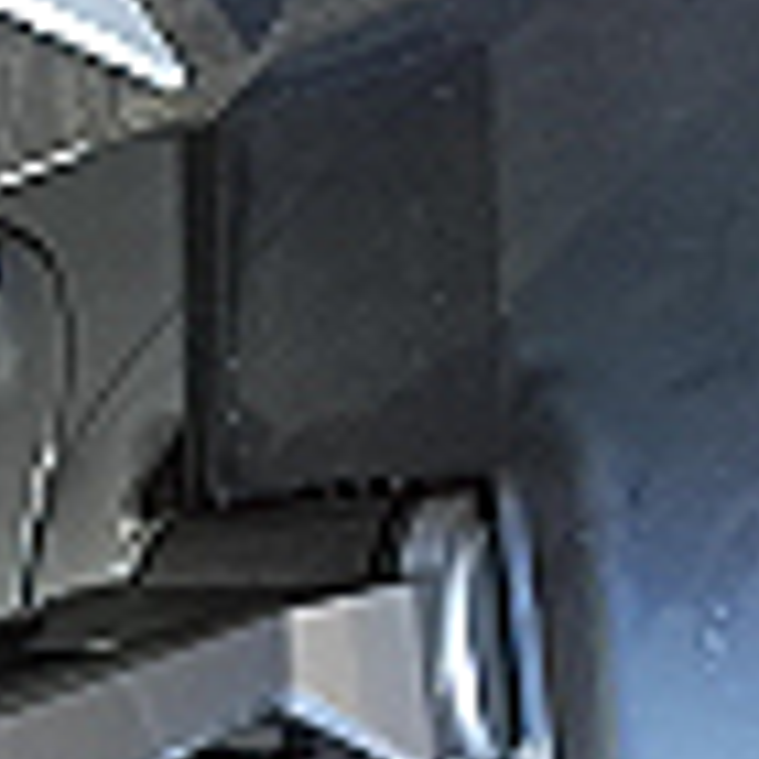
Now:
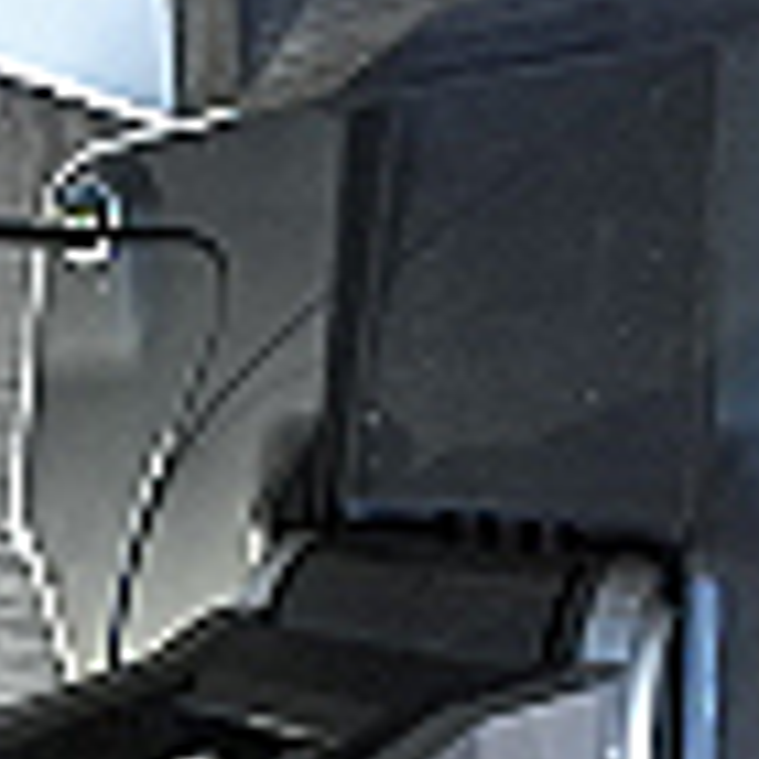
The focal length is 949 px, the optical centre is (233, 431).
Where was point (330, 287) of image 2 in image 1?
[181, 295]
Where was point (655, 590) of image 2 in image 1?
[471, 509]
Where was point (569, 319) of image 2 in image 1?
[392, 296]
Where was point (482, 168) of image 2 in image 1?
[306, 174]
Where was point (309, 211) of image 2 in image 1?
[155, 229]
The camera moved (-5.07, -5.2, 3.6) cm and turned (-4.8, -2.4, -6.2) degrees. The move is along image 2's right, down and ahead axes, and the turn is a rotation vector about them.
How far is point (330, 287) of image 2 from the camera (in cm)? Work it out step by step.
In image 1: (181, 295)
Lens distortion: small
With the camera's turn undone = (181, 295) rotated by (4.8, 2.4, 6.2) degrees = (240, 210)
Disparity in x = 240 - 330 = -90 px
Pixels from centre = 240 - 233 = 7 px
Depth = (focal length × move right - pixels from centre × move ahead) / disparity = (949 × (-5.07) - 7 × 3.6) / (-90) = (-4811.43 - 25.2) / (-90) = -4836.63 / (-90) = 53.7 cm
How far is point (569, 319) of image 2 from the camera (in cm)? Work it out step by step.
In image 1: (392, 296)
Lens distortion: small
With the camera's turn undone = (392, 296) rotated by (4.8, 2.4, 6.2) degrees = (454, 233)
Disparity in x = 454 - 569 = -115 px
Pixels from centre = 454 - 233 = 221 px
Depth = (focal length × move right - pixels from centre × move ahead) / disparity = (949 × (-5.07) - 221 × 3.6) / (-115) = (-4811.43 - 795.6) / (-115) = -5607.03 / (-115) = 48.8 cm
